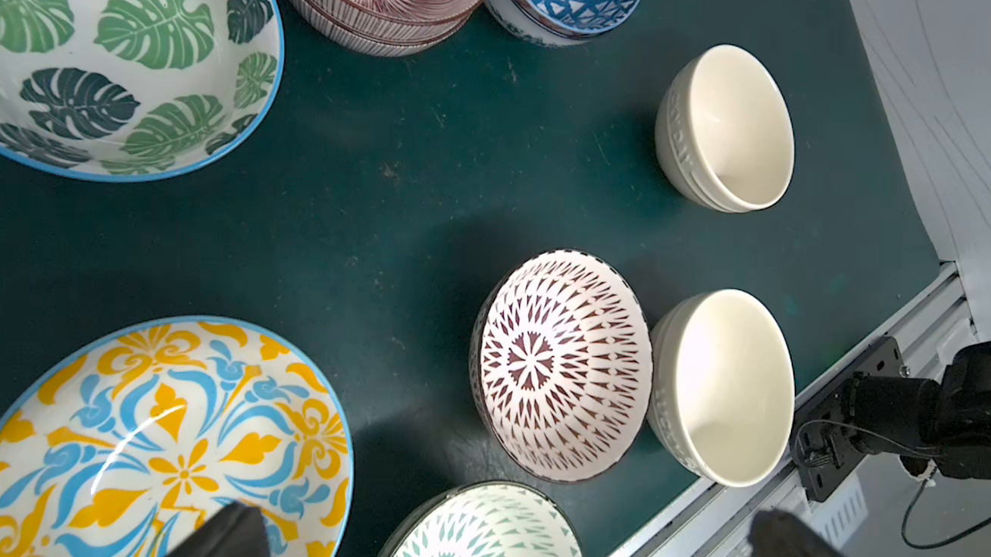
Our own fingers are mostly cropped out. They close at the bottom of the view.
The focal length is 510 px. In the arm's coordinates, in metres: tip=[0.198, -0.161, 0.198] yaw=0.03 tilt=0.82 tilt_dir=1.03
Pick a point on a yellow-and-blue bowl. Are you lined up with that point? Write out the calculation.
Yellow-and-blue bowl: at (149, 477)
Spot straight below the gripper: (346, 439)
Gap right in the image: about -0.068 m
Gap up in the image: about -0.014 m
Image right, in the arm's axes = (cos(yaw), sin(yaw)) = (cos(0.03), sin(0.03)) = (1.000, 0.030)
Image up, in the arm's axes = (-sin(yaw), cos(yaw)) = (-0.030, 1.000)
Move = gap right * image right + gap up * image up = -0.068 * (1.000, 0.030) + (-0.014) * (-0.030, 1.000) = (-0.068, -0.016) m
New position = tip + move = (0.198, -0.161) + (-0.068, -0.016) = (0.130, -0.177) m
Length of the move = sqrt((-0.068)^2 + (-0.016)^2) = 0.070 m
Lined up (within 0.02 m)? 0.070 >= 0.02, so no
